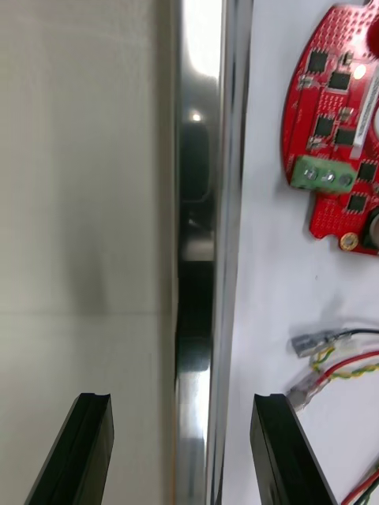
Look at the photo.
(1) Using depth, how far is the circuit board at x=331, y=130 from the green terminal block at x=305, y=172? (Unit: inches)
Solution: 0.6 inches
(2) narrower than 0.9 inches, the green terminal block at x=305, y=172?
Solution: yes
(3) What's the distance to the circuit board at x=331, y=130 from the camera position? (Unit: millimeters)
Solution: 103 millimeters
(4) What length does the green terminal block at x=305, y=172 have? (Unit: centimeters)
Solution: 2.1 centimeters
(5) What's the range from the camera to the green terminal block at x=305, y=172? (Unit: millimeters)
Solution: 105 millimeters
